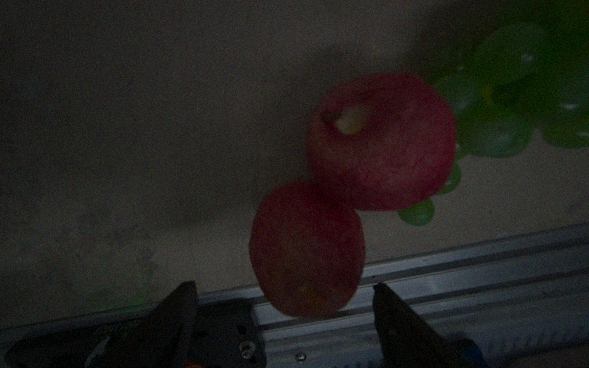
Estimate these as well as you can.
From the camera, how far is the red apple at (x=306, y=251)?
I'd say 8.2 cm.

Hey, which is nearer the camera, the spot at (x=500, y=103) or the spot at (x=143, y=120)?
The spot at (x=500, y=103), it seems.

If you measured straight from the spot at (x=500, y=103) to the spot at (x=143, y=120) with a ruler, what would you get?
It's about 16.4 cm.

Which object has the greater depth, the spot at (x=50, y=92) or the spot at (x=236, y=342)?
The spot at (x=236, y=342).

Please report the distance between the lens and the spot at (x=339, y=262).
8.3 cm from the camera.

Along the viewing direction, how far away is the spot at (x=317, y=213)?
That's 9.0 cm.

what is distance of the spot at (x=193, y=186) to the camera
Looks like 12.5 cm.

